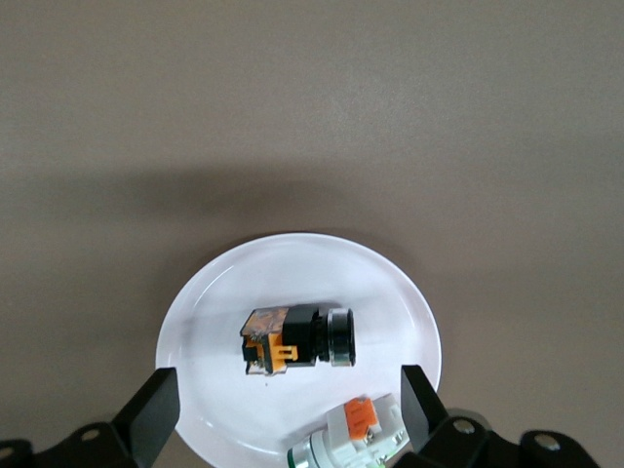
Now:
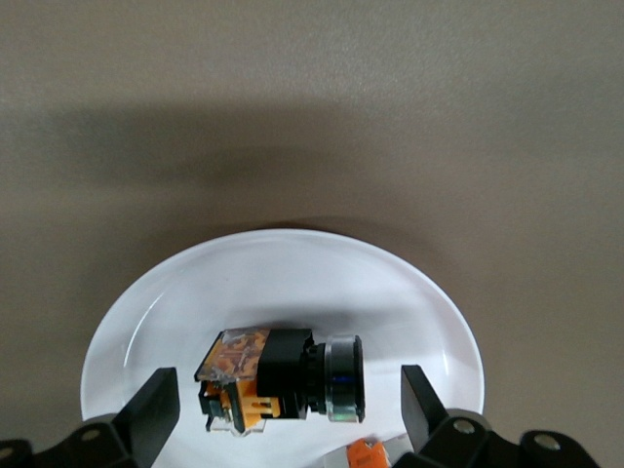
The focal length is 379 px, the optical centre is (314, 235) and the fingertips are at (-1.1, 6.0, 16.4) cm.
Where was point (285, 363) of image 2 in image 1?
[301, 324]
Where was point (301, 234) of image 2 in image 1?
[310, 237]
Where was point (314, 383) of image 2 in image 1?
[320, 337]
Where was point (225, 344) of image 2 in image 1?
[258, 316]
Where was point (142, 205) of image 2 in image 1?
[193, 225]
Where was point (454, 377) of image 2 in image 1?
[420, 346]
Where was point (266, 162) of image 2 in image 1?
[286, 191]
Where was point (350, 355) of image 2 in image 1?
[345, 320]
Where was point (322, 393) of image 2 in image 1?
[326, 345]
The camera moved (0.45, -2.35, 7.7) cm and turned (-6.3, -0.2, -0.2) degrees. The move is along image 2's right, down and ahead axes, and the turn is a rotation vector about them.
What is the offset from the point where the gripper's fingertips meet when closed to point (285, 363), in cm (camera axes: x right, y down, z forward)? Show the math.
Same point in image 1: (301, 324)
Lens distortion: small
Without the rotation = (301, 324) rotated by (6.3, 0.2, 0.2) degrees = (302, 281)
Disparity in y = 281 − 363 = -82 px
Pixels from centre = 281 − 235 = 46 px
Depth = (focal length × move down − pixels from centre × move ahead) ÷ disparity = (379 × (-2.35) − 46 × 7.7) ÷ (-82) = (-890.65 − 354.2) ÷ (-82) = -1244.85 ÷ (-82) = 15.2 cm
Right of the camera = (x − centre x) × depth ÷ focal length = (285 − 314) × 15.2 ÷ 379 = -1.2 cm
Down from the camera = (y − centre y) × depth ÷ focal length = (363 − 235) × 15.2 ÷ 379 = 5.1 cm
Offset = (right, down, depth) − fingertips = (-1.2, 5.1, 15.2) − (-1.1, 6.0, 16.4) = (-0.1, -0.9, -1.2) cm
Would closing now pinch that exact spot? yes
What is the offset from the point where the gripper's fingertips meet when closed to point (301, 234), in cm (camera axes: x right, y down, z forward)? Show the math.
Same point in image 1: (310, 237)
Lens distortion: small
Without the rotation = (310, 237) rotated by (6.3, 0.2, 0.2) degrees = (311, 195)
Disparity in y = 195 − 234 = -39 px
Pixels from centre = 195 − 235 = -40 px
Depth = (focal length × move down − pixels from centre × move ahead) ÷ disparity = (379 × (-2.35) − (-40) × 7.7) ÷ (-39) = (-890.65 − (-308)) ÷ (-39) = -582.65 ÷ (-39) = 14.9 cm
Right of the camera = (x − centre x) × depth ÷ focal length = (301 − 314) × 14.9 ÷ 379 = -0.5 cm
Down from the camera = (y − centre y) × depth ÷ focal length = (234 − 235) × 14.9 ÷ 379 = 0.0 cm
Offset = (right, down, depth) − fingertips = (-0.5, 0.0, 14.9) − (-1.1, 6.0, 16.4) = (0.6, -6.0, -1.5) cm
Would closing now pinch that exact spot? no
